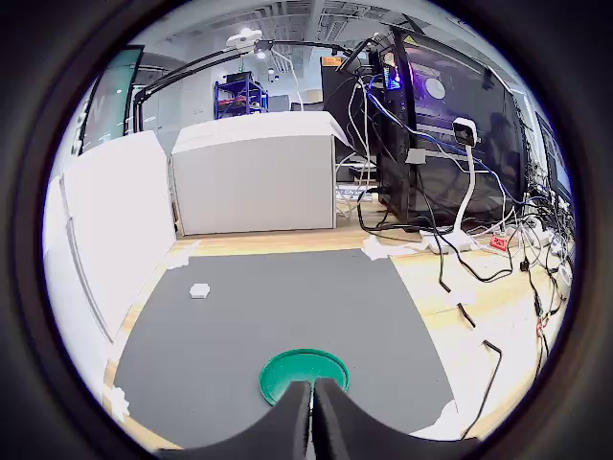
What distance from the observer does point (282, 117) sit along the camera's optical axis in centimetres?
49.2

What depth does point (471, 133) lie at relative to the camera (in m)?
0.361

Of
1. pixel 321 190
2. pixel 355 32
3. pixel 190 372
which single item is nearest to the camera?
pixel 190 372

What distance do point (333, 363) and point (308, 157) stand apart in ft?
1.203

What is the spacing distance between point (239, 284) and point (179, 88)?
14.976 ft

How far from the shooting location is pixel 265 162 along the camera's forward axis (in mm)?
491

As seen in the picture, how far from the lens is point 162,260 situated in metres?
0.462

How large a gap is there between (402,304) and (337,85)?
583 millimetres

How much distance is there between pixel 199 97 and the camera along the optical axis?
360.3 centimetres

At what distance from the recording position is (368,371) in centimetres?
23.2

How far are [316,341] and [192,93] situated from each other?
185.04 inches

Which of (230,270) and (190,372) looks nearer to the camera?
(190,372)

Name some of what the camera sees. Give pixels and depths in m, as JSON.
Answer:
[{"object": "green lid", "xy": [305, 369], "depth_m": 0.238}, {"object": "white terminal", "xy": [199, 291], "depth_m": 0.368}]

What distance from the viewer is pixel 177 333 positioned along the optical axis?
0.283m

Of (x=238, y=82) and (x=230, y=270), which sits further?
(x=238, y=82)

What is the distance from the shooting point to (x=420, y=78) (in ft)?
1.258

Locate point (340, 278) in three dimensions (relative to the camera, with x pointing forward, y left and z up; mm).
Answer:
(390, -45, -58)

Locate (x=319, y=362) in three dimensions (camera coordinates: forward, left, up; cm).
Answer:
(24.5, -1.0, -12.5)
